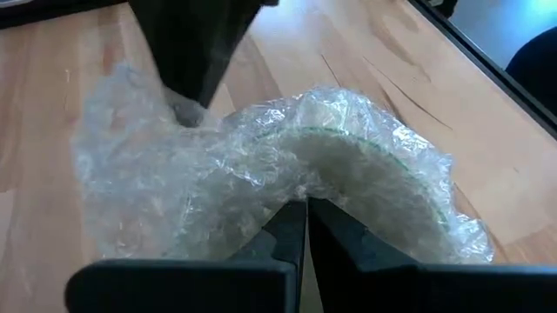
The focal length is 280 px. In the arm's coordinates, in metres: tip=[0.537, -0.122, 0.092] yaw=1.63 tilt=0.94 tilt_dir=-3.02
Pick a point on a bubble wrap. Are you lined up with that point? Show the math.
Bubble wrap: at (314, 130)
Spot straight below the gripper: (308, 263)
Error right in the image ≈ 0.004 m
Error up in the image ≈ 0.022 m
Image right, in the arm's axes = (cos(yaw), sin(yaw)) = (cos(1.63), sin(1.63)) = (-0.059, 0.998)
Image up, in the arm's axes = (-sin(yaw), cos(yaw)) = (-0.998, -0.059)
Move = error right × image right + error up × image up = 0.004 × (-0.059, 0.998) + 0.022 × (-0.998, -0.059) = (-0.022, 0.003) m
Goal = tip + move = (0.537, -0.122) + (-0.022, 0.003) = (0.515, -0.119) m
Distance to move = √((-0.022)² + 0.003²) = 0.022 m
Lined up (within 0.02 m)? 0.022 ≥ 0.02, so no
